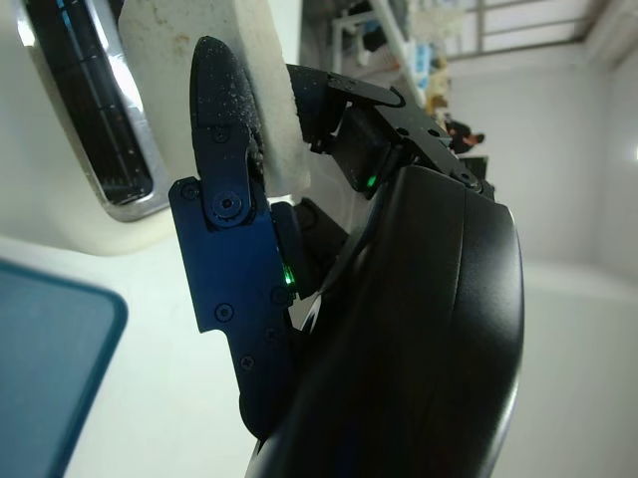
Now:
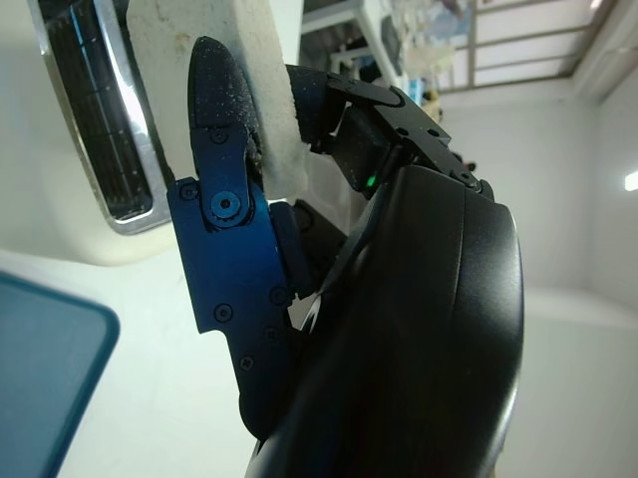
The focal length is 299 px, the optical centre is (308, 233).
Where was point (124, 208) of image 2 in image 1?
[122, 191]
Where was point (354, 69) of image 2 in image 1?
[357, 36]
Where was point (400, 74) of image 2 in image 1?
[407, 39]
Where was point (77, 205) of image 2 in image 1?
[70, 189]
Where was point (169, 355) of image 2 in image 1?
[179, 336]
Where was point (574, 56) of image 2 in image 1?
[587, 19]
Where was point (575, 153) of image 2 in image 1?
[586, 123]
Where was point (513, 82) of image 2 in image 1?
[524, 47]
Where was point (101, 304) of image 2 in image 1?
[107, 288]
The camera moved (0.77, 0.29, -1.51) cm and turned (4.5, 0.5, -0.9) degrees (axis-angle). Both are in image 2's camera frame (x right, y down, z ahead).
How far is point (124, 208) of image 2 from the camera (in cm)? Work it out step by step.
Match in image 1: (122, 191)
Lens distortion: small
With the camera's turn undone = (122, 191) rotated by (-4.5, -0.5, 0.9) degrees = (120, 212)
Shift in x = 120 - 124 = -4 px, too small to triangulate
Depth: about 19.2 cm
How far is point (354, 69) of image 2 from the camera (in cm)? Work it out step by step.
Match in image 1: (357, 36)
Lens distortion: small
With the camera's turn undone = (357, 36) rotated by (-4.5, -0.5, 0.9) degrees = (355, 69)
Shift in x = 355 - 354 = 1 px, too small to triangulate
Depth: about 247.8 cm
